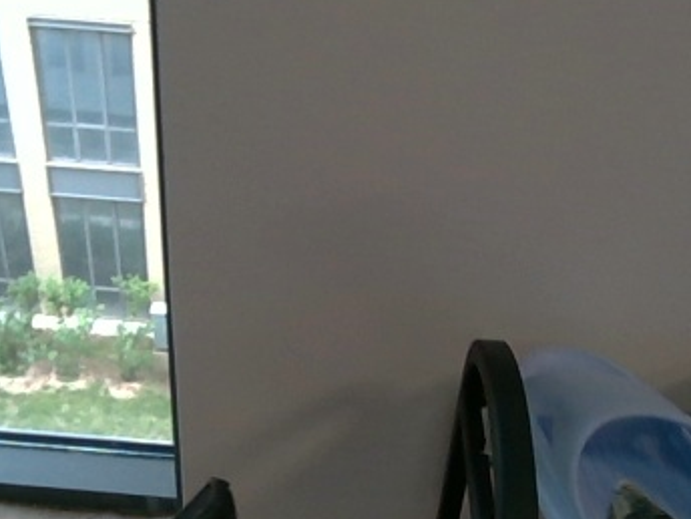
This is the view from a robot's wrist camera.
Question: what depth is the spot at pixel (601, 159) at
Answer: 45.8 centimeters

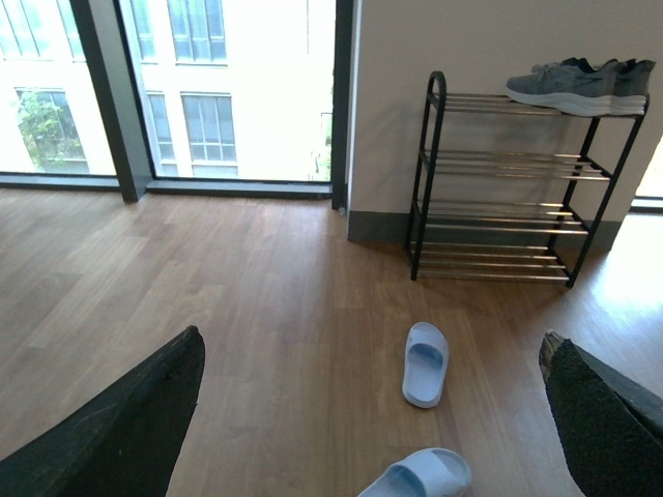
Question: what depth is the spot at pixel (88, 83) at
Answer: 167.1 centimeters

